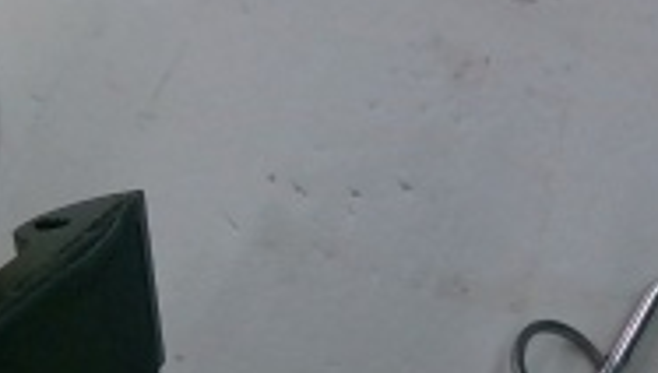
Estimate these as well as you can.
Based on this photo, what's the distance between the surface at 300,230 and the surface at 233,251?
Best guess: 0.019 metres.
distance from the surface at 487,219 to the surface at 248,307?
Roughly 0.068 metres in a straight line.
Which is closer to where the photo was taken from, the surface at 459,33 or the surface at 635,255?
The surface at 635,255 sits closer.
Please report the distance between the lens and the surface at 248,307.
It's 0.207 metres away.
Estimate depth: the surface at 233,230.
Looks like 0.220 metres.
